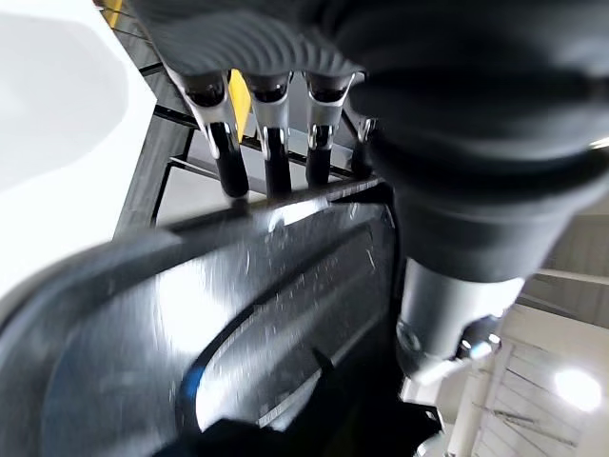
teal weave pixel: not in frame
